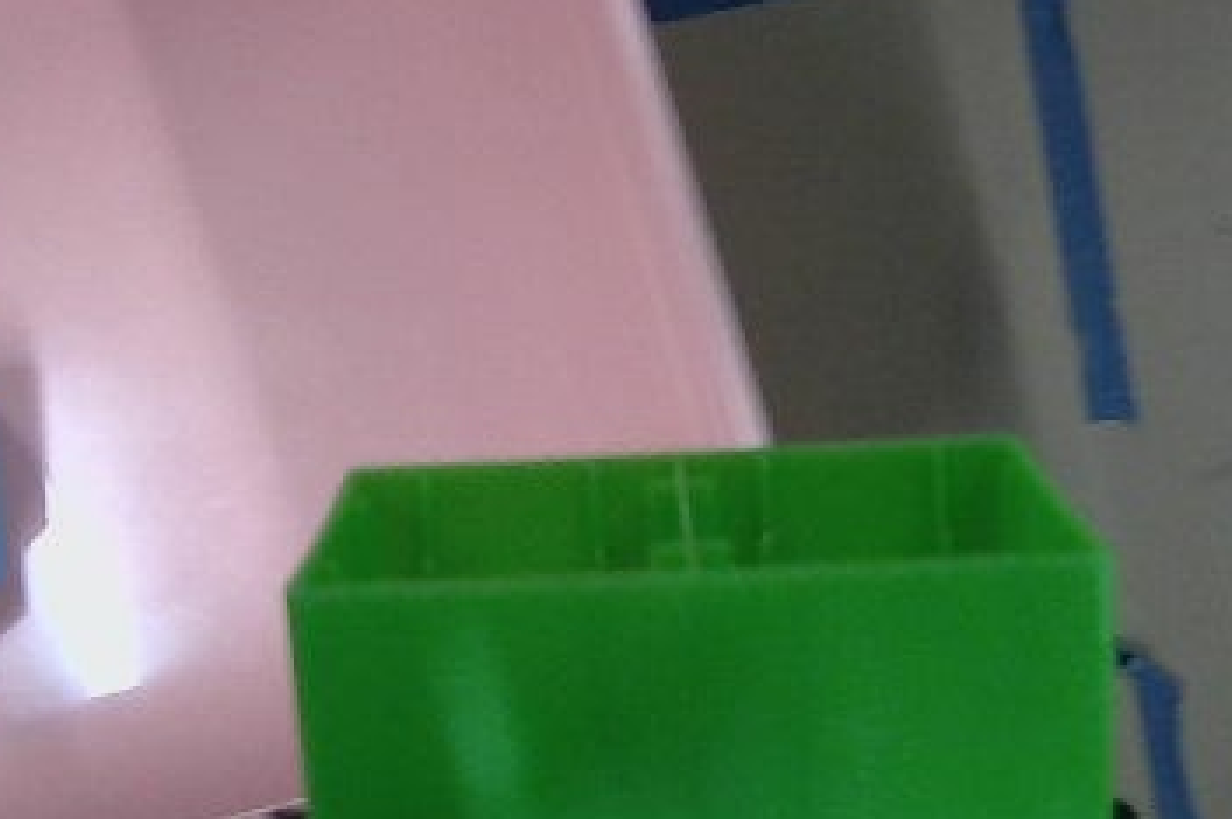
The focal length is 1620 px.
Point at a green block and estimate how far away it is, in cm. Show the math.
Pixel: (701, 729)
Edges: (310, 788), (1107, 749)
Apparent span = √((1107 - 310)² + (788 - 749)²) = 798 px
Actual span ≈ 6.2 cm
Depth = focal length × actual span / apparent span = 1620 × 6.2 / 798 = 12.6 cm
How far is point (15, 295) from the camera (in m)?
0.34
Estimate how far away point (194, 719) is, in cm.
34.9
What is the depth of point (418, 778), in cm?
12.7
